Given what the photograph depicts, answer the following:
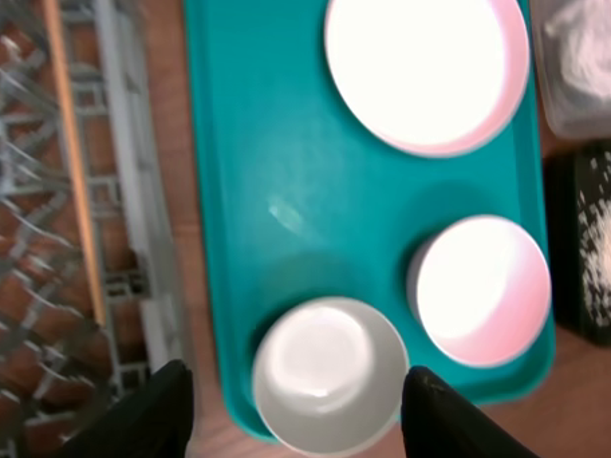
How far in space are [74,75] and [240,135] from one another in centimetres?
13.0

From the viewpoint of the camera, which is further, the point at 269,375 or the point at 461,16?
the point at 461,16

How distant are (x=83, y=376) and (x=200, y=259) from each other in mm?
122

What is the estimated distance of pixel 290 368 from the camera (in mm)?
362

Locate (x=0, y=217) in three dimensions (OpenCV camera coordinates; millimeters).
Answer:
(-223, -8, 313)

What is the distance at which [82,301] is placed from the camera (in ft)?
1.067

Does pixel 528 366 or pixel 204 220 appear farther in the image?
pixel 528 366

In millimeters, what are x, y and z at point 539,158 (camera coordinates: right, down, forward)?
(213, -64, 397)

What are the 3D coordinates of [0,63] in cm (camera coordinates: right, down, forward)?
(-22.4, -12.2, 31.4)

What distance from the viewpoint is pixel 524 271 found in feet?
1.247

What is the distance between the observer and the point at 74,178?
0.317 metres

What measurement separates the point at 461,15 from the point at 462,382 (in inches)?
13.07

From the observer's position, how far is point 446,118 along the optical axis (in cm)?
38.6

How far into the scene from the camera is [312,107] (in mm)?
369

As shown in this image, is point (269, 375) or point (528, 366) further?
point (528, 366)

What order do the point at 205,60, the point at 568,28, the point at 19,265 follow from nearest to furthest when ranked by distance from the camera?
the point at 19,265, the point at 205,60, the point at 568,28

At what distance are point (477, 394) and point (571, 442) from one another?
12.1 centimetres

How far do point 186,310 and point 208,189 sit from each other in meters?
0.099

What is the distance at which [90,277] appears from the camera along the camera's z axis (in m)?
0.323

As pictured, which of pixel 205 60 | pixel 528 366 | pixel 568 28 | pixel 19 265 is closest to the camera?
pixel 19 265

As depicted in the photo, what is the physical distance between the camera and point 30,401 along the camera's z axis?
12.36 inches

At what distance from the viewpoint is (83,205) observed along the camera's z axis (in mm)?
319

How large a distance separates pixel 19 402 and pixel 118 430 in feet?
1.067
